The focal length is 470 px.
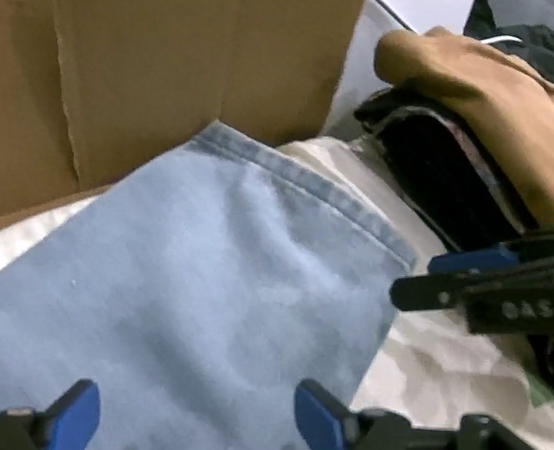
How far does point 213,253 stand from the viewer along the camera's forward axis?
274 millimetres

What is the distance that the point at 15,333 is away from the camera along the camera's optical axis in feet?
0.721

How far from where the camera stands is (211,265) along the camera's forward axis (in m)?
0.268

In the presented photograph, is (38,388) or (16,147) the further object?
(16,147)

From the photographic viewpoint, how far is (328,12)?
312 mm

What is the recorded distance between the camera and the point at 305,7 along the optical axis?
30.2cm

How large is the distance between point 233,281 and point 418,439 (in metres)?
0.184

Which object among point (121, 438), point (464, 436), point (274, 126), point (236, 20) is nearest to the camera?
point (464, 436)

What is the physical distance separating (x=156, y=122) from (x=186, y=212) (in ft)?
0.255

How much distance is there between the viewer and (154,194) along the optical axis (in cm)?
30.0

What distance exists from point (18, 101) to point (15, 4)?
0.069 metres

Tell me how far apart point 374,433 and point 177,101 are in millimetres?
278

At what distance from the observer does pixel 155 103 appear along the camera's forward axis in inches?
12.26

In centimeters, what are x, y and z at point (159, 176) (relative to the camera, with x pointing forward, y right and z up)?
(31.0, -7.8, 3.3)

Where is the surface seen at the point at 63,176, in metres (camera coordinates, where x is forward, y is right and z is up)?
(0.324, -0.156, 0.038)

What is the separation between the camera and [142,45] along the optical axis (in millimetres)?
274

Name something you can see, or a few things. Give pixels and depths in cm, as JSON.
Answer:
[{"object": "white patterned sheet", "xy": [442, 371], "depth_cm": 24.5}, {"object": "large cardboard sheet", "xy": [11, 73], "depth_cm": 25.6}]

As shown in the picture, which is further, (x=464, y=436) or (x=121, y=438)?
(x=121, y=438)
